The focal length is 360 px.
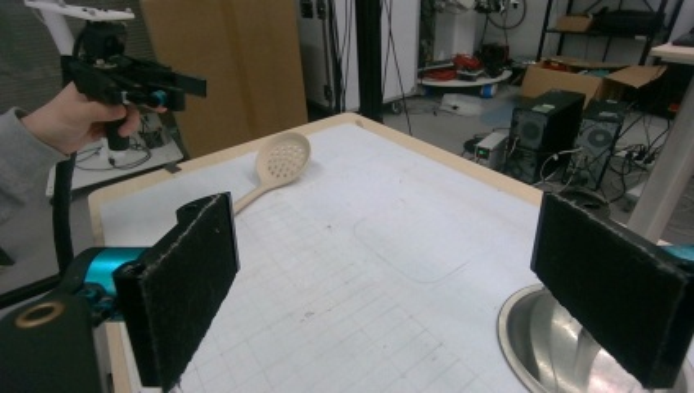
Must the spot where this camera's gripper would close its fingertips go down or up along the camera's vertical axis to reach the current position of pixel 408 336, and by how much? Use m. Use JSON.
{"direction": "down", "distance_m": 0.124}

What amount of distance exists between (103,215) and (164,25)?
55.79 inches

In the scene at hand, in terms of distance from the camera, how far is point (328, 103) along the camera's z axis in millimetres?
2384

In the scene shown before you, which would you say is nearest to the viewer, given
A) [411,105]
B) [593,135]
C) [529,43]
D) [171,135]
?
[593,135]

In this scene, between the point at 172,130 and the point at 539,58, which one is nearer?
the point at 172,130

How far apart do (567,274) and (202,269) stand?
83 millimetres

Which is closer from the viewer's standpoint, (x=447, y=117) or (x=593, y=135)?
(x=593, y=135)

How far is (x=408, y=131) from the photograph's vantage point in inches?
94.88

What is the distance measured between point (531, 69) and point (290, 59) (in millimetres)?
1698

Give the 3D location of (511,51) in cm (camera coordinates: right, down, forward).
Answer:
(148.5, -130.2, 319.1)

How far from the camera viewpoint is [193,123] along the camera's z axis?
6.143 feet

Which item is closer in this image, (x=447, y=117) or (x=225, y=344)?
(x=225, y=344)

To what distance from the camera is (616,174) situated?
1.723 metres

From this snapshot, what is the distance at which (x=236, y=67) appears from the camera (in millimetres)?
1878

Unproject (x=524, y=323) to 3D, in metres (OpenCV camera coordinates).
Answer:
(0.166, 0.119, 0.330)

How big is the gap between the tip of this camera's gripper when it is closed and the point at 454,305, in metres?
0.283

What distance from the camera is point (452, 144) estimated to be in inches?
86.26

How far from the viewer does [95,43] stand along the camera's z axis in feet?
1.226

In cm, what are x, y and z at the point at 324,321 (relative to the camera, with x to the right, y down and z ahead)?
(-2.1, 12.4, 35.0)

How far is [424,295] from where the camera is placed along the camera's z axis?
0.370 metres

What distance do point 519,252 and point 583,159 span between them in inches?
58.37

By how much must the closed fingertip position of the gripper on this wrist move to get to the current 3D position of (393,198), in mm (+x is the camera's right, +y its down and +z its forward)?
(61, -2, 416)

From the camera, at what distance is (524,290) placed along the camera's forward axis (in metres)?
0.362

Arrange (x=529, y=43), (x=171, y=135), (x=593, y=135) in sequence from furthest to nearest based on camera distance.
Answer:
(x=529, y=43) > (x=171, y=135) > (x=593, y=135)

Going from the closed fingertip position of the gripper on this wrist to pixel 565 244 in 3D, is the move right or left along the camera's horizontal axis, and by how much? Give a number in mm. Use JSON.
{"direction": "right", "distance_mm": 42}

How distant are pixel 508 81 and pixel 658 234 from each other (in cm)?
321.3

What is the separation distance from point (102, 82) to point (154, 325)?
417 millimetres
